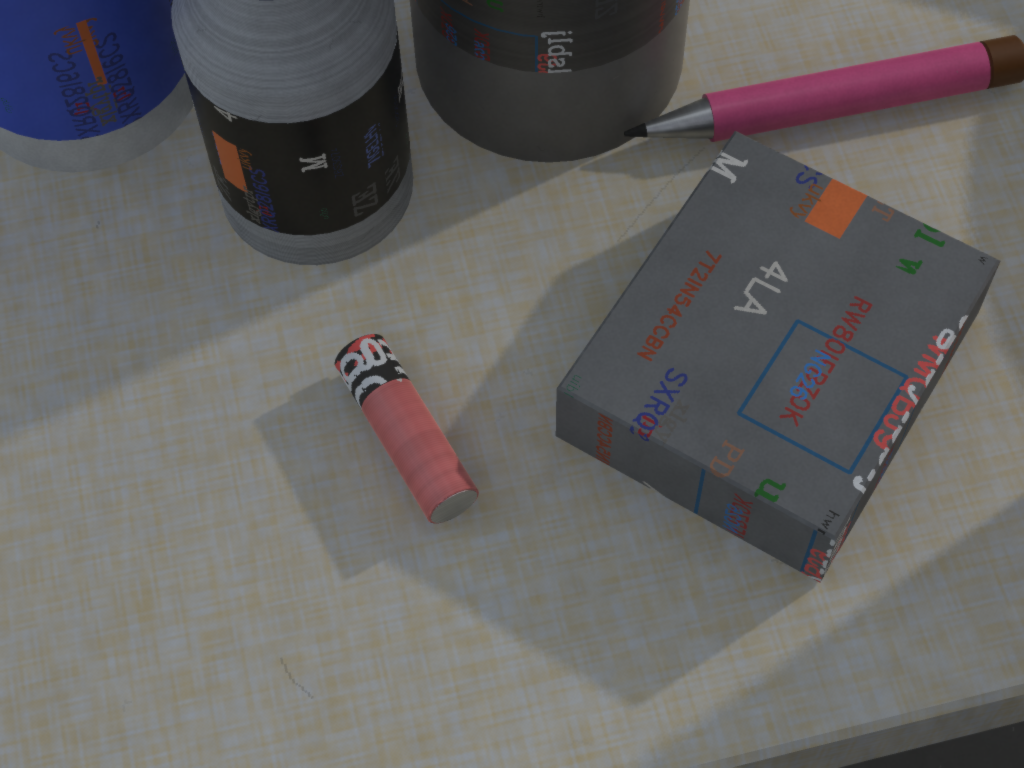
1. Where along the depth axis is the battery located at (406,428), counting from the camera?
45 centimetres
2. Give me the range from the camera to the box located at (774,352).
44 centimetres
3. How far away from the viewer does the spot at (233,67) sit?
42 centimetres
4. Depth to the spot at (405,24), please.
52 centimetres
5. Estimate the true distance between the marker located at (843,91) and the box located at (774,352).
9 centimetres
6. How far does the spot at (405,24) sit from the battery located at (406,428)?
14 centimetres
7. Can you tell if the marker located at (843,91) is more than 30 centimetres away from the camera?
yes
8. Find the distance between the spot at (522,353) and the camera.
47 centimetres
